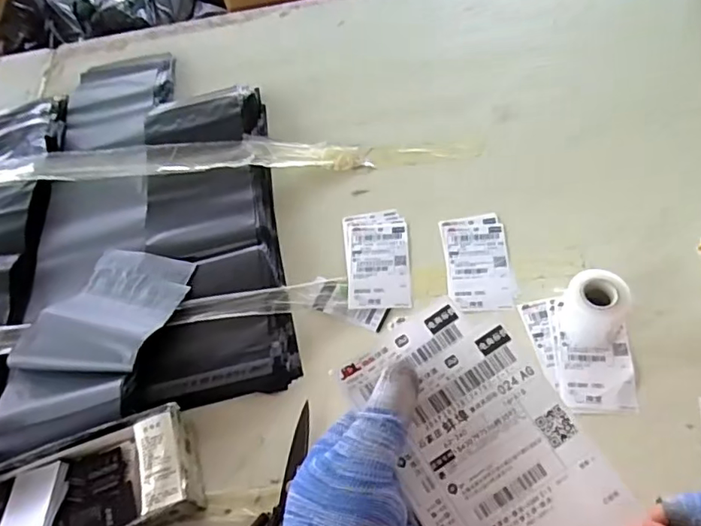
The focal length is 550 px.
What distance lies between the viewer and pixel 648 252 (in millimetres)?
639

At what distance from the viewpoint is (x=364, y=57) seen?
931 millimetres

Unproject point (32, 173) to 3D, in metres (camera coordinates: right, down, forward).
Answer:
(-0.454, -0.128, 0.810)

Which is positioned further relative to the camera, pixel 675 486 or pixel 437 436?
pixel 675 486

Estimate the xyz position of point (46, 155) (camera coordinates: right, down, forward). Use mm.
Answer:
(-445, -158, 830)

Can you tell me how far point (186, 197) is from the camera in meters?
0.771

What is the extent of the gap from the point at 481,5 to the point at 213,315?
72.2 centimetres

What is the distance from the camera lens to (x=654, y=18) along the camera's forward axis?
0.862 metres

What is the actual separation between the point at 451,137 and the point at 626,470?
0.495m

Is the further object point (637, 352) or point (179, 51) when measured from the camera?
point (179, 51)

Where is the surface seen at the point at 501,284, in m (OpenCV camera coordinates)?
(0.182, 0.026, 0.653)

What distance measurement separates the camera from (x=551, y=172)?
723 millimetres

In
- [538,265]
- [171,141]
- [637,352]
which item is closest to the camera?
[637,352]

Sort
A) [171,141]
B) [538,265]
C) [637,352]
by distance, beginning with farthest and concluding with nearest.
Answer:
1. [171,141]
2. [538,265]
3. [637,352]

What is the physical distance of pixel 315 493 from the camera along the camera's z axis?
0.793ft

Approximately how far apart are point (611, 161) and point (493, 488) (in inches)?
23.14

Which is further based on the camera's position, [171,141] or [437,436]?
[171,141]

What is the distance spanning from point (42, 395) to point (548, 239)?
24.07 inches

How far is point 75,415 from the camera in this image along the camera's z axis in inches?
23.42

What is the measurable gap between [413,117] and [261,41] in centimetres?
31.6

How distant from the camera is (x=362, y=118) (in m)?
0.845

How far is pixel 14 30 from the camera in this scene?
1.387 metres

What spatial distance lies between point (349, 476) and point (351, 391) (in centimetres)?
5.3
